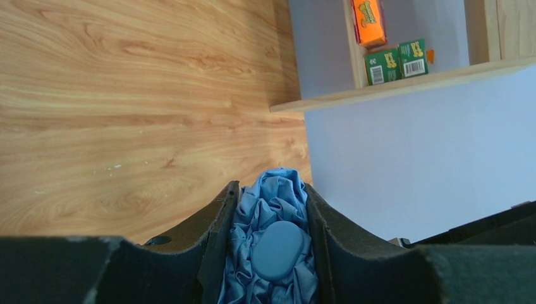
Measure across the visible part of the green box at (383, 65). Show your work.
Physical size ≈ 6.5 cm
Endpoints: (366, 69), (399, 63)
Size in the image = √((399 - 366)² + (69 - 63)²) = 34 px
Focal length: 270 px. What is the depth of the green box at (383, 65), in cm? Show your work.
Depth = focal length · physical size / size in the image = 270 · 6.5 / 34 = 51.6 cm
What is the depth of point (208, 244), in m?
0.073
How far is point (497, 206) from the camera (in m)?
0.659
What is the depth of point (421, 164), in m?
0.727
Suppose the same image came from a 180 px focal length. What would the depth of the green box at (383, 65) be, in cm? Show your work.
Depth = focal length · physical size / size in the image = 180 · 6.5 / 34 = 34.4 cm
